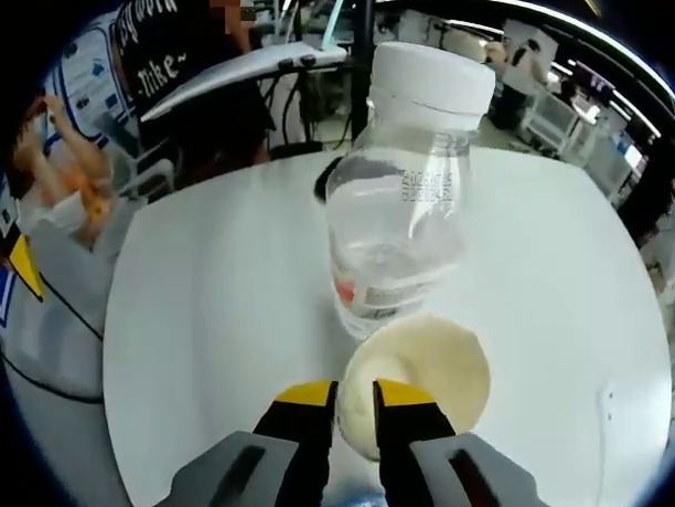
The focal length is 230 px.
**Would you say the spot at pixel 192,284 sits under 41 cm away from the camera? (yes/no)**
yes

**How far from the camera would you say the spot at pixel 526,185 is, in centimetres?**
approximately 30.6 cm

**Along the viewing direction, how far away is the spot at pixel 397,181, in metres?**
approximately 0.063 m

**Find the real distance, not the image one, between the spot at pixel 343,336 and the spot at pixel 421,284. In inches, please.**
approximately 4.2 in

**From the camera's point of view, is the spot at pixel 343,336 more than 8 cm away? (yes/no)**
yes

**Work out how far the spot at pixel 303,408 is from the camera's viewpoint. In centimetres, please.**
approximately 7.0 cm

